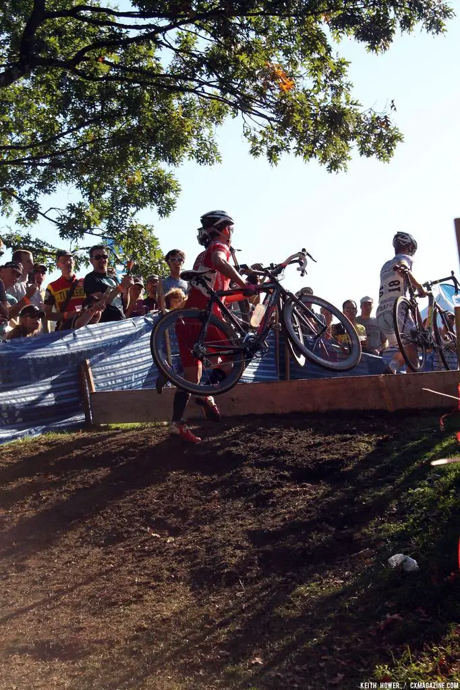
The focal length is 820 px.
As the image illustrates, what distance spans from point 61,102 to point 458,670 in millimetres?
12134

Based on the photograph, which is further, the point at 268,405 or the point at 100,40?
the point at 100,40

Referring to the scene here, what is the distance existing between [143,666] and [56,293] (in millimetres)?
7280

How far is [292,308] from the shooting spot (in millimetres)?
8438

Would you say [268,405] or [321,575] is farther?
[268,405]

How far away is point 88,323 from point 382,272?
14.5ft

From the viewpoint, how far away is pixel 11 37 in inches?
544

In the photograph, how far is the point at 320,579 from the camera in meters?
6.10

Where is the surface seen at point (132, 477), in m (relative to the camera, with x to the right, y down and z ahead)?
(-1.07, 1.45, 8.98)

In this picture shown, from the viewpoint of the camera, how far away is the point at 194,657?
5492 mm

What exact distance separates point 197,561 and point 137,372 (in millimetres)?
6464

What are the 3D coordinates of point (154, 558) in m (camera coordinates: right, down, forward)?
(-0.66, 1.88, 7.21)

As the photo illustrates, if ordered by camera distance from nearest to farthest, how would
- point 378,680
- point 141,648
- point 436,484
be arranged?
point 378,680 < point 141,648 < point 436,484

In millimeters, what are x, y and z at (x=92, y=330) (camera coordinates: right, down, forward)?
(-2075, -218, 12328)

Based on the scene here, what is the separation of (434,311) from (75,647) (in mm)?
6975

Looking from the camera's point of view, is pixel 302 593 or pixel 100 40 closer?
pixel 302 593

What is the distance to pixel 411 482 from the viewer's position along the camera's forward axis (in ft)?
23.4

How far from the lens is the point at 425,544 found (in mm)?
5969

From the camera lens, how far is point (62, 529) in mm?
8094

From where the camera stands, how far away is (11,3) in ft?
44.1

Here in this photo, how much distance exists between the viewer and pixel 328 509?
716cm

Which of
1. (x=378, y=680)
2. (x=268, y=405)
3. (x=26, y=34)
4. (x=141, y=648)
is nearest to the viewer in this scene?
(x=378, y=680)

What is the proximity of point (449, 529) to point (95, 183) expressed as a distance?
39.3ft
